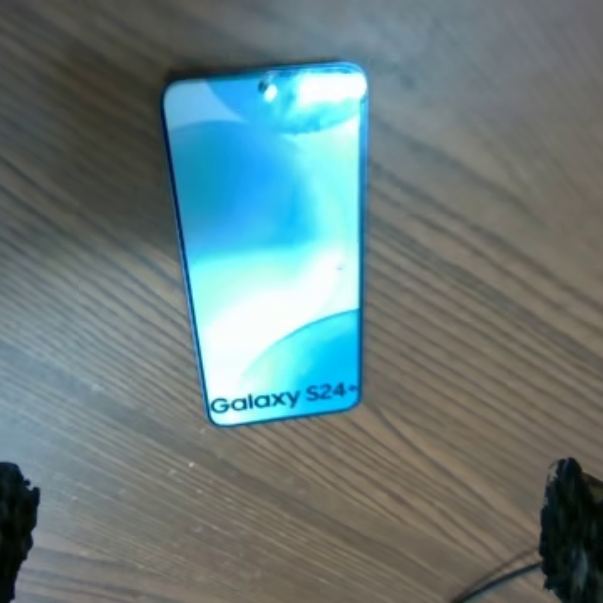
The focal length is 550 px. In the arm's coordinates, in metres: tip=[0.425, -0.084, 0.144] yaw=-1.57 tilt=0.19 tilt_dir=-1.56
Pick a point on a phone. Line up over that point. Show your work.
Phone: at (265, 126)
Spot straight below the gripper: (226, 235)
Gap right in the image ≈ 0.016 m
Gap up in the image ≈ 0.043 m
Image right, in the arm's axes = (cos(yaw), sin(yaw)) = (cos(-1.57), sin(-1.57)) = (0.001, -1.000)
Image up, in the arm's axes = (-sin(yaw), cos(yaw)) = (1.000, 0.001)
Move = gap right × image right + gap up × image up = 0.016 × (0.001, -1.000) + 0.043 × (1.000, 0.001) = (0.043, -0.016) m
New position = tip + move = (0.425, -0.084) + (0.043, -0.016) = (0.468, -0.100) m
Length of the move = √(0.043² + (-0.016)²) = 0.046 m
Lined up already (within 0.02 m)? 0.046 ≥ 0.02, so no
